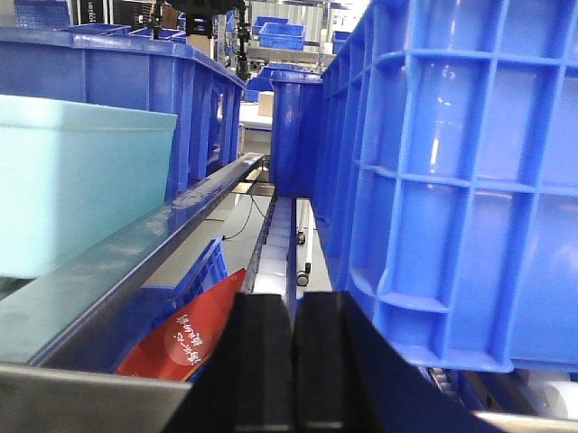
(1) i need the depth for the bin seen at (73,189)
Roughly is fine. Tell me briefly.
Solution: 26 centimetres or so.
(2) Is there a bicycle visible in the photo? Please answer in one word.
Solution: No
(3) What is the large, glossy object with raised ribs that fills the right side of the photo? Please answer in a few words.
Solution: A blue plastic bin
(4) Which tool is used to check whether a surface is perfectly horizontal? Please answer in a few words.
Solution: A spirit level
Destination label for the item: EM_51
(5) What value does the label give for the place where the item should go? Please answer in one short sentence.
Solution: The label gives the value EM_51.
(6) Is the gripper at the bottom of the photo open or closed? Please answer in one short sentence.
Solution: The gripper appears to be closed.
